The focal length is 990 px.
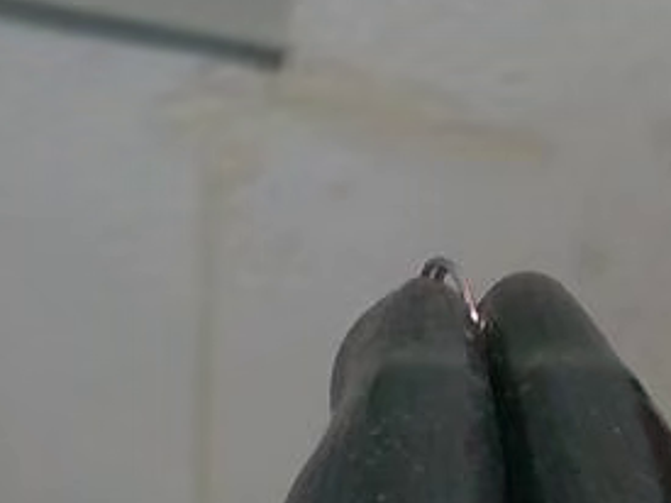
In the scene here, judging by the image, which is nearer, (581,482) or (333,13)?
(581,482)

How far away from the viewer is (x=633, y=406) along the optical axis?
72 mm

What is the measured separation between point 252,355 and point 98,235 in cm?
9.1

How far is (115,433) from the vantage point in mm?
511

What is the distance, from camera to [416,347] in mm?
79

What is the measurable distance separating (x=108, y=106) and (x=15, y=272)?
0.105m

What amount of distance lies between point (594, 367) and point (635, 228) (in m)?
0.332

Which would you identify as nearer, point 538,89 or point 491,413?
point 491,413

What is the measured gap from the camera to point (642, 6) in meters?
0.361

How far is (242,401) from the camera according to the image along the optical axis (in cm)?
48.1

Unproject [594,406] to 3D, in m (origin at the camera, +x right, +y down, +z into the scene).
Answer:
(0.019, 0.011, 0.070)

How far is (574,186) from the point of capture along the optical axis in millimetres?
392

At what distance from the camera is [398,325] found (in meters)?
0.085

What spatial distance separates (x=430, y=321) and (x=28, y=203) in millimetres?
418

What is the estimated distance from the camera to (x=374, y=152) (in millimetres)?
413

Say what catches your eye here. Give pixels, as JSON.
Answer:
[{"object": "thin key ring", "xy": [440, 272]}]

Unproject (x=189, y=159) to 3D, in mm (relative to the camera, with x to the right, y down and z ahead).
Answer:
(-64, -40, 440)

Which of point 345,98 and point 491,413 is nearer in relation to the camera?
point 491,413
